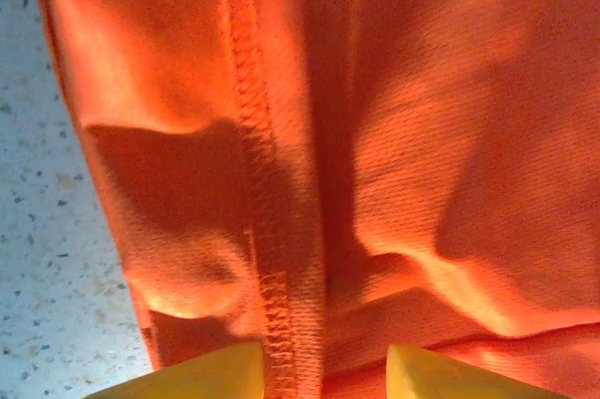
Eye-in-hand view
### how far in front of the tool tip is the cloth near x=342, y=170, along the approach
Still 0.025 meters.

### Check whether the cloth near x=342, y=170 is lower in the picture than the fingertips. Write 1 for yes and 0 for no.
0.

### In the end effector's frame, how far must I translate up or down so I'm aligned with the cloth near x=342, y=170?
Shift 0.040 meters up.

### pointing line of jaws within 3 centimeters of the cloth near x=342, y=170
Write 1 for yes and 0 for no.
0

